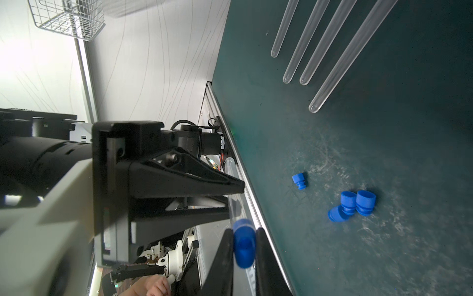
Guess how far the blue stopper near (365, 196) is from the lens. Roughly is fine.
Around 0.16 m.

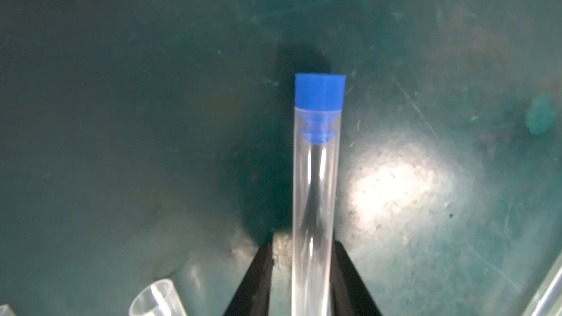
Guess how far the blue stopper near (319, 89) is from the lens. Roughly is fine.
Around 0.07 m.

